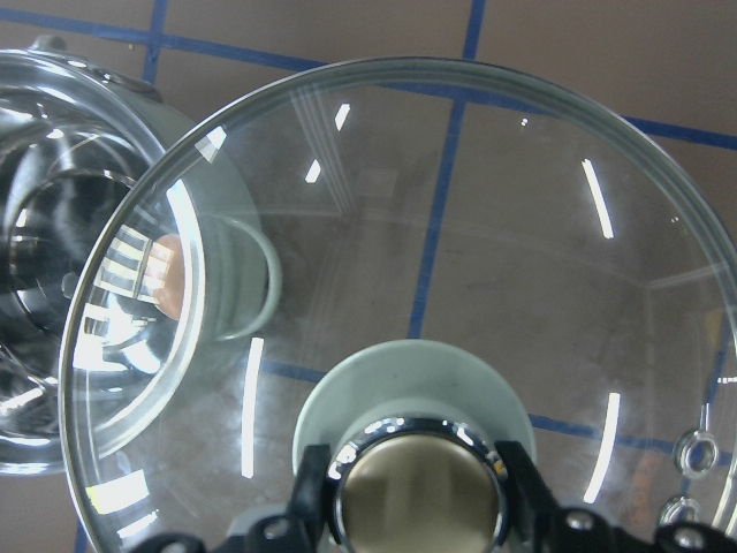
Input: Which lies at a shorter distance from the camera: the spot at pixel (68, 269) or the spot at pixel (397, 537)?
Output: The spot at pixel (397, 537) is the nearer one.
Input: How big is the depth gap between the spot at pixel (199, 354) and the spot at pixel (412, 380) (centimetres)?
Output: It's 9.5 centimetres farther away.
Input: Compute the depth of the spot at pixel (708, 136) in camera coordinates. [centimetres]
Output: Its depth is about 39.8 centimetres.
Input: How far away does the spot at pixel (86, 311) sit from the point where this was shot (centimetres)?
Output: That's 19.8 centimetres.
Input: Find the depth of the spot at pixel (19, 373). [centimetres]
Output: Estimated at 38.5 centimetres.
Input: Any idea how far the spot at pixel (86, 311) is from the spot at pixel (708, 136) (centimetres)?
Output: That's roughly 42.6 centimetres.
